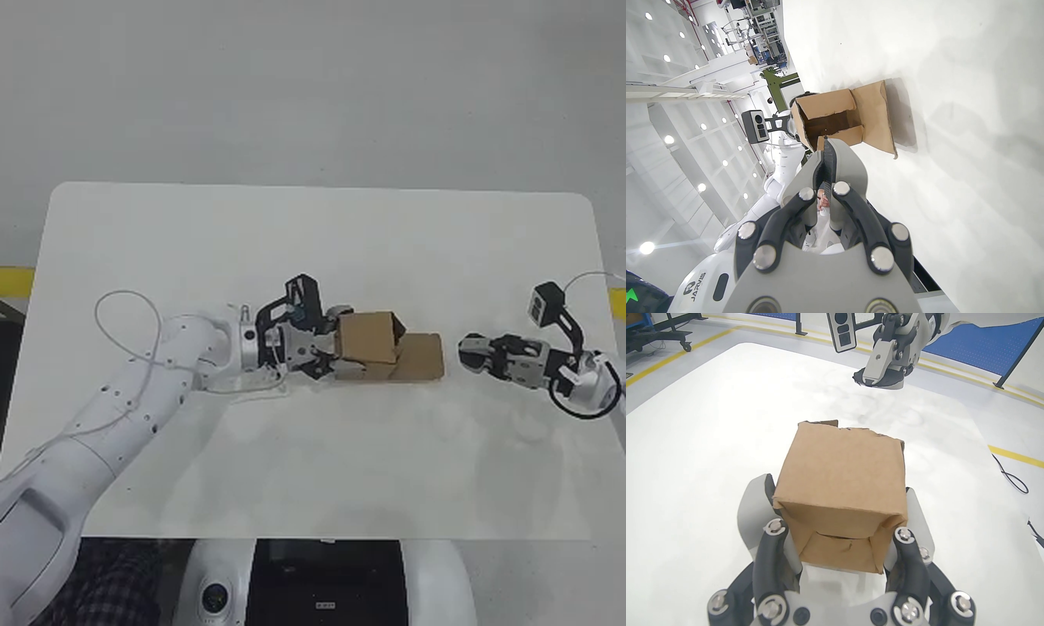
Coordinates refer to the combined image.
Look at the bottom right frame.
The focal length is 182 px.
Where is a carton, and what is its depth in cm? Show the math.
Pixel: (842, 491)
Opposite edges: (775, 489), (906, 505)
Span in the image = sqrt((906 - 775)^2 + (505 - 489)^2) = 132 px
Real span ≈ 6.7 cm
Distance from the camera = focal length * real span / span in the image = 182 * 6.7 / 132 = 9.2 cm
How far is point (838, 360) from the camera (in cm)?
206.7
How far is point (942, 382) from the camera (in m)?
2.190
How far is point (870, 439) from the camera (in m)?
0.115
